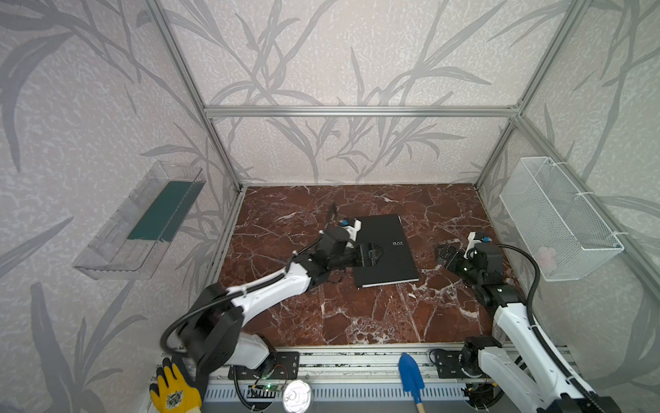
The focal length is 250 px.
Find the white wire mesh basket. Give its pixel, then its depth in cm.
(572, 247), 62.0 cm
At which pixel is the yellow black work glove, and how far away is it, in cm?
(175, 390), 69.2 cm
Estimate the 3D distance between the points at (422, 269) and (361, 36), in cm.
82.7
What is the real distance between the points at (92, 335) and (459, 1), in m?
1.266
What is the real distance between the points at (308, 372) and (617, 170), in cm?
99.5
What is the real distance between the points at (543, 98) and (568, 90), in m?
0.095
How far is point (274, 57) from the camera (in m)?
0.838
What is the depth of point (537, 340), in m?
0.482
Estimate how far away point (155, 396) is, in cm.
69.1
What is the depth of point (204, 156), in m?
1.009
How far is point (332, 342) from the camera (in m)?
0.802
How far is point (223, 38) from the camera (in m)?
0.791
